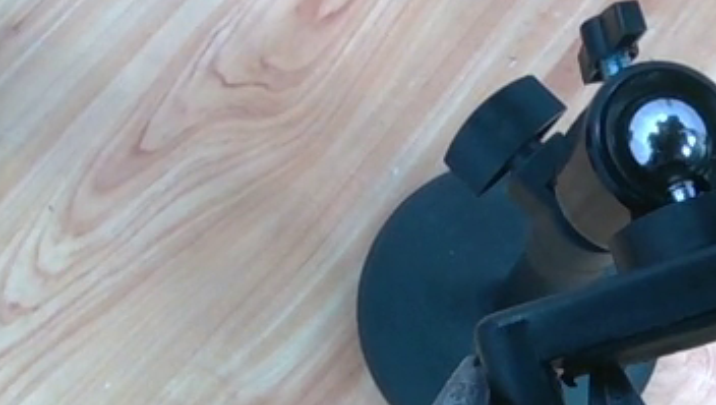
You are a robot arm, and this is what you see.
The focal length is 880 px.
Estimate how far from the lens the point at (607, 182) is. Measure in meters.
~0.138 meters.

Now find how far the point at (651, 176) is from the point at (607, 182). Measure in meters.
~0.007 meters.

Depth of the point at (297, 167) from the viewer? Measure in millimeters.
~348 millimeters.

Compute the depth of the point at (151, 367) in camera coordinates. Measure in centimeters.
~33.5 centimeters.

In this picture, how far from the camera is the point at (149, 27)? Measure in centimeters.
~36.9 centimeters.

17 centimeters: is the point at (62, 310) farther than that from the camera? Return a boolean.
True

